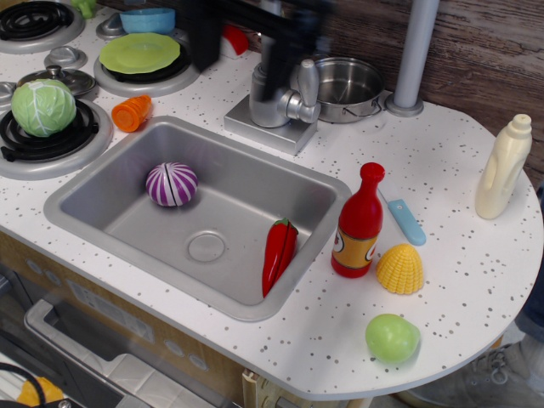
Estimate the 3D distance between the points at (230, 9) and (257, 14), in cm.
1.7
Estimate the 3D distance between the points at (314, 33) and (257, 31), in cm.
3.4
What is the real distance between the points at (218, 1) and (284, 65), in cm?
5.6
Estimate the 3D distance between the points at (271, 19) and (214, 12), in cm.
3.8
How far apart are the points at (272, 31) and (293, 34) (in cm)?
2.0
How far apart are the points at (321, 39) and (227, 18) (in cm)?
6.0
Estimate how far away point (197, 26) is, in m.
0.31
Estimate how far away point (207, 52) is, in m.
0.33
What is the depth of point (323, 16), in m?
0.28
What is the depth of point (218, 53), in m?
0.34
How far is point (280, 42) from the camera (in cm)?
28.9
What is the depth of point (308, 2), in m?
0.28
